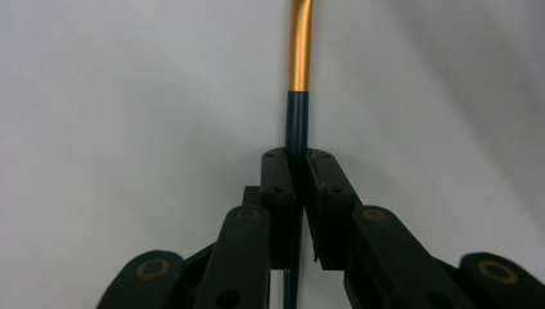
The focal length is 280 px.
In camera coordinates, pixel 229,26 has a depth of 9.7 centimetres.
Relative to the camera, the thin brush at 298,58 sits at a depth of 9.5 centimetres.
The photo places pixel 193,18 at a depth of 9.6 centimetres.
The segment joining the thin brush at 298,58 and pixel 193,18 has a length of 3.9 centimetres.
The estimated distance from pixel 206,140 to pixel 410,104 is 7.8 centimetres.
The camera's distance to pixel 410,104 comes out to 10.3 centimetres.
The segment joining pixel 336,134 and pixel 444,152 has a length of 4.3 centimetres.
